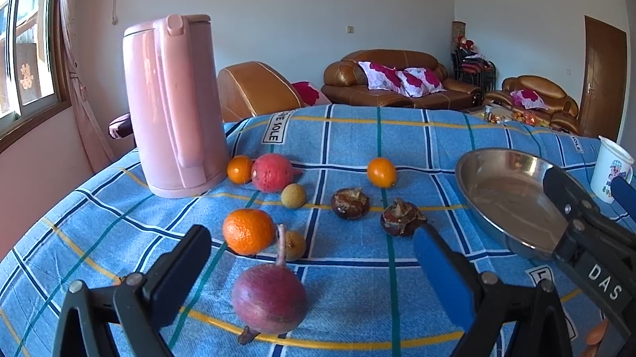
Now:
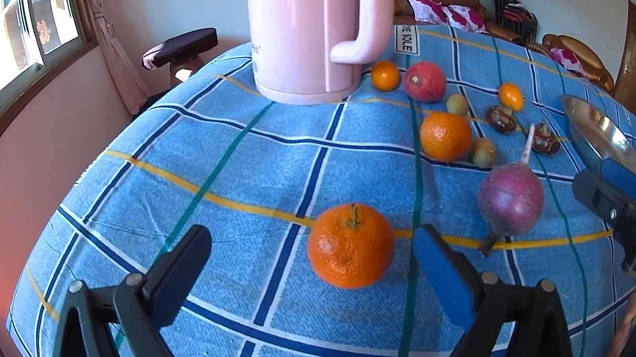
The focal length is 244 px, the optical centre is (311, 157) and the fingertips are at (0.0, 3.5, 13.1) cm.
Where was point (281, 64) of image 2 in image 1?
[150, 164]
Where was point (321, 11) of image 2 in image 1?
[165, 123]
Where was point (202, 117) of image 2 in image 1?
[100, 203]
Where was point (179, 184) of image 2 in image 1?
[74, 248]
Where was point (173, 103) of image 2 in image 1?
[86, 189]
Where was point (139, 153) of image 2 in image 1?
[58, 223]
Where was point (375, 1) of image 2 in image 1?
[176, 118]
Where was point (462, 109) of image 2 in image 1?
[292, 199]
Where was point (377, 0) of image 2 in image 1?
[177, 118]
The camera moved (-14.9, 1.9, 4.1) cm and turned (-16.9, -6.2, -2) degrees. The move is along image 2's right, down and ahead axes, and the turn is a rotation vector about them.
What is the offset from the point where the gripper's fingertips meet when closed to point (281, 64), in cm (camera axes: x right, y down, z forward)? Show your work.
Same point in image 1: (150, 164)
Lens distortion: too large to triangulate
Estimated depth ≈ 24.0 cm
Right of the camera ≈ -3.1 cm
Down from the camera ≈ -9.7 cm
Offset = (right, down, depth) - fingertips = (-3.1, -9.7, 24.0) - (0.0, 3.5, 13.1) = (-3.1, -13.2, 10.9) cm
Would closing now pinch that exact spot? no
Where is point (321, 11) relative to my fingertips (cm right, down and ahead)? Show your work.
Same point in image 1: (165, 123)
Lens distortion: too large to triangulate
Estimated depth ≈ 19.6 cm
Right of the camera ≈ 1.0 cm
Down from the camera ≈ -13.5 cm
Offset = (right, down, depth) - fingertips = (1.0, -13.5, 19.6) - (0.0, 3.5, 13.1) = (1.0, -17.0, 6.5) cm
Would closing now pinch that exact spot? no
